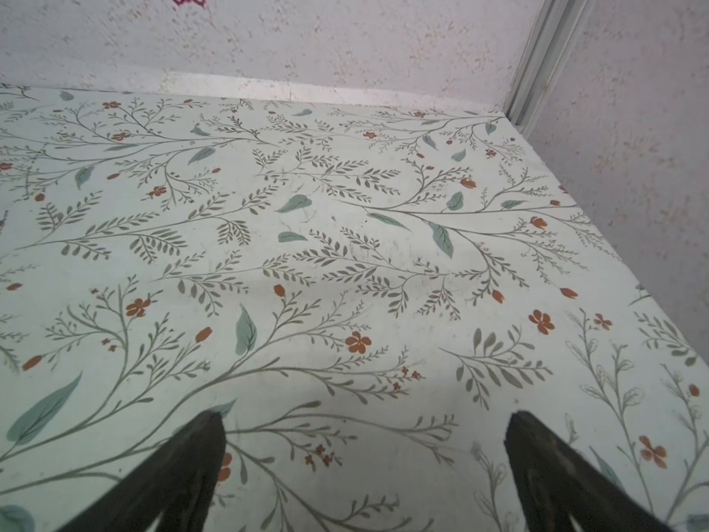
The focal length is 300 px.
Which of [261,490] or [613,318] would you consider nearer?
[261,490]

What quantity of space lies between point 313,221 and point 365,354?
0.386ft

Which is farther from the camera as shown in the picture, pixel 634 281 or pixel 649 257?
pixel 649 257

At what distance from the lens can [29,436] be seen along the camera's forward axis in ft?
0.486

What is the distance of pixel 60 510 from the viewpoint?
132 millimetres

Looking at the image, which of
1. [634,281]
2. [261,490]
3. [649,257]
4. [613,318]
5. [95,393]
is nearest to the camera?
[261,490]

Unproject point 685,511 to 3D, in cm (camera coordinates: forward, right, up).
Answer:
(13.9, 16.0, -11.1)

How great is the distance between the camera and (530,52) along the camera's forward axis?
383mm

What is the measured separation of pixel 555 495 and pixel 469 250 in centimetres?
18.4

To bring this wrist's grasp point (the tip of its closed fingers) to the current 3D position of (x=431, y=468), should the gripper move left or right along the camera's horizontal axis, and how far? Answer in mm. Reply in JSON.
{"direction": "right", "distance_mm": 35}

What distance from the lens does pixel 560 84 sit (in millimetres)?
370

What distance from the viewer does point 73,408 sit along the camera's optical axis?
156mm

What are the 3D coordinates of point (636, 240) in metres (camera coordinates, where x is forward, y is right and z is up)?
(0.283, 0.282, 0.024)

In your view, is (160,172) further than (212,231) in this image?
Yes

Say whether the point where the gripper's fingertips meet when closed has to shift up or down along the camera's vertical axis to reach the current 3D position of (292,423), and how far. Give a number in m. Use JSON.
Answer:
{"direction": "down", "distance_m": 0.027}

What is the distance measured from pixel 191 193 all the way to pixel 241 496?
8.69 inches

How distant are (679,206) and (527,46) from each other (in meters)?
0.271

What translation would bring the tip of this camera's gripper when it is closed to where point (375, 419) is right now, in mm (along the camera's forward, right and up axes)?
(64, 8, -28)

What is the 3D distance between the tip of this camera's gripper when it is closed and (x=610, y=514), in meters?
0.061

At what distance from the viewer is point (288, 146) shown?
0.322 m

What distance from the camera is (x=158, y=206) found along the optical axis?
25.1cm

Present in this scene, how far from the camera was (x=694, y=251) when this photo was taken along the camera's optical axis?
236mm

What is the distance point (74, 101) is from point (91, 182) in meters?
0.169

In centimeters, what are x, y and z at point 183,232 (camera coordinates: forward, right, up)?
(23.4, -13.1, 2.4)

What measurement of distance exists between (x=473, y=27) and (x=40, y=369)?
1.706 ft

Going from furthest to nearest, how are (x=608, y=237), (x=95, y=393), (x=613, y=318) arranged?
(x=608, y=237) > (x=613, y=318) > (x=95, y=393)

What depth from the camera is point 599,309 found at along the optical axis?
0.210 meters
